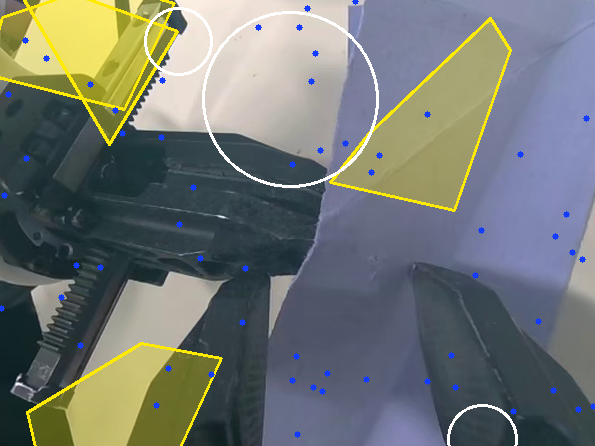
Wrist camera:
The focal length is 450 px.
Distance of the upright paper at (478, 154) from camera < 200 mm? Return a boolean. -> true
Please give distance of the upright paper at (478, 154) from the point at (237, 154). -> 55 mm
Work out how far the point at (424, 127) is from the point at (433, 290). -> 36 mm
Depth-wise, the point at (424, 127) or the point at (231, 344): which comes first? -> the point at (231, 344)
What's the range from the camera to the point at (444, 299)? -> 78 mm
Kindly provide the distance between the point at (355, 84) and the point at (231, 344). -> 52 mm
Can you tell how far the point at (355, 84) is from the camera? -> 85 mm
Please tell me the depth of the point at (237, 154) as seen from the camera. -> 100 mm
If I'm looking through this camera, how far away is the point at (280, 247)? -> 88 mm
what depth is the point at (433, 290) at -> 81 mm
